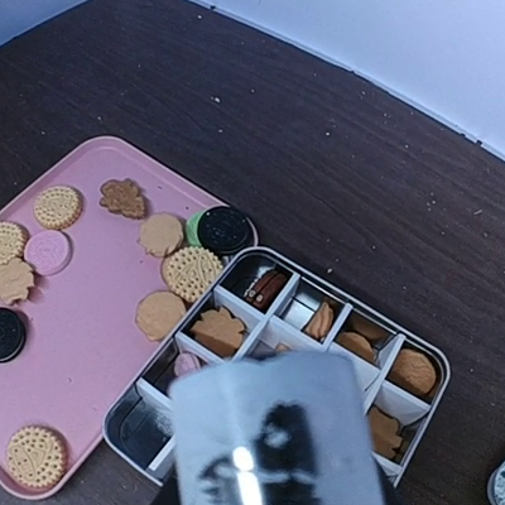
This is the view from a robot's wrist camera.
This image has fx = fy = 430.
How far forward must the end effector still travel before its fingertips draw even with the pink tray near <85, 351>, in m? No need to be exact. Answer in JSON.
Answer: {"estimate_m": 0.17}
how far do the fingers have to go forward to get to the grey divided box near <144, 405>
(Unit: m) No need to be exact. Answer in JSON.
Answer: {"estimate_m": 0.12}
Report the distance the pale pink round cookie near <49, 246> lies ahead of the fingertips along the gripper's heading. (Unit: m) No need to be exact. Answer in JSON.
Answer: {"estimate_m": 0.24}
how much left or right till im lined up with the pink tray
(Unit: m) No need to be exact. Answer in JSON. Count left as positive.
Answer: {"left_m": 0.15}
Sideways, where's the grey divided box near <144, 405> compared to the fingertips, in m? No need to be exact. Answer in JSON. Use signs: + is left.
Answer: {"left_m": 0.09}
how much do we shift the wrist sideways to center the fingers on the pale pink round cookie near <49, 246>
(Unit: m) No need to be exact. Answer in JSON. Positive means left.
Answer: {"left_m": 0.20}
